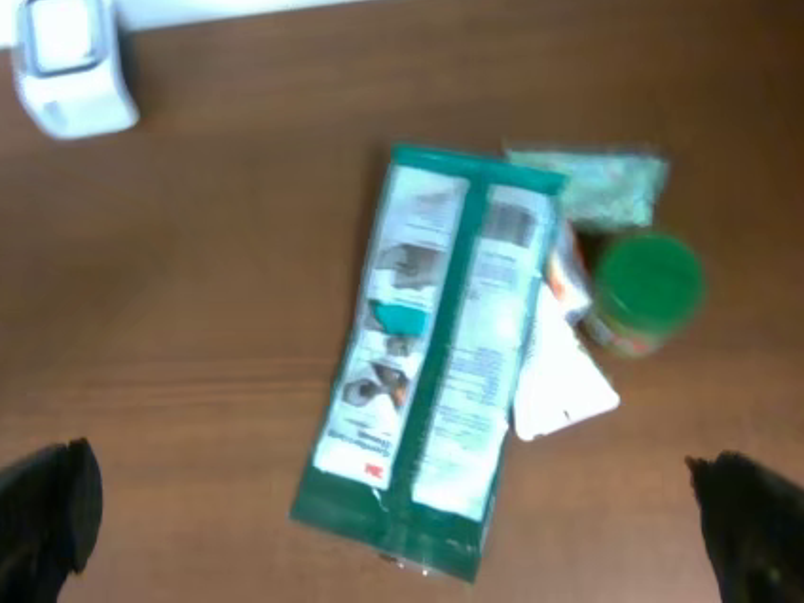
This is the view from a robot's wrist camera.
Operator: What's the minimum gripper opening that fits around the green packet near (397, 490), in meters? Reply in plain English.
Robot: In reality, the green packet near (397, 490) is 0.127 m wide.
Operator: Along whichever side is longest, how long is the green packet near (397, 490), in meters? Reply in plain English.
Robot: Based on the photo, the length of the green packet near (397, 490) is estimated at 0.299 m.
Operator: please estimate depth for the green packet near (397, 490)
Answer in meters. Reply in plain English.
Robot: The green packet near (397, 490) is at a depth of 0.438 m.
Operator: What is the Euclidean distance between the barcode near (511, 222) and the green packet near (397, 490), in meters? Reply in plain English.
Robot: The distance from the barcode near (511, 222) to the green packet near (397, 490) is 0.211 m.
